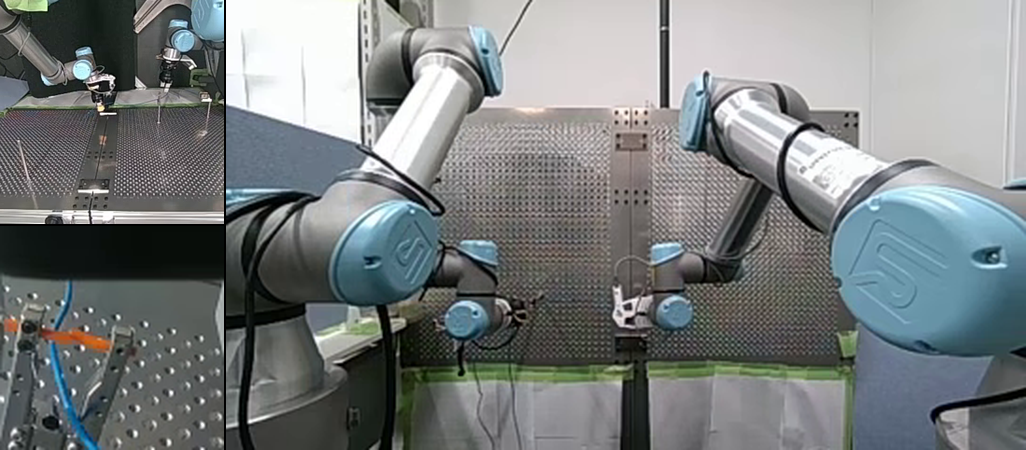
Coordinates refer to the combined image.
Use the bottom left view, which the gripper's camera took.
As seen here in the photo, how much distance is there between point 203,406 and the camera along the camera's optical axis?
0.40 metres

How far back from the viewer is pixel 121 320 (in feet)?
1.46

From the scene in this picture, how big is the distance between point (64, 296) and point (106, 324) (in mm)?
37

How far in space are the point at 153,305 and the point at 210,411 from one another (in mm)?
100

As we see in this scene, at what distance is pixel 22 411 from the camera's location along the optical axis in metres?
0.20

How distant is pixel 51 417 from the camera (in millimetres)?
208

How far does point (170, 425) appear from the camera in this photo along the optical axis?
384 mm

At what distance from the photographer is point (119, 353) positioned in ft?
0.59

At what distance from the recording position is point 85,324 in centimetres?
43.3

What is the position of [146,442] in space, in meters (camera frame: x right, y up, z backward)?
(0.020, -0.060, -0.370)

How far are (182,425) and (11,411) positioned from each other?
0.20 meters

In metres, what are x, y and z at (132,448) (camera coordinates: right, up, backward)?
(0.011, -0.063, -0.364)

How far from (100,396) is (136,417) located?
194 millimetres

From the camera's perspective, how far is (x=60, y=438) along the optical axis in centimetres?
20.5

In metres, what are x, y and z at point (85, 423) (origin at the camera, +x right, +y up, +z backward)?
(-0.008, -0.026, -0.199)

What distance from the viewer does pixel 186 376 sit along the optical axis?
418 millimetres
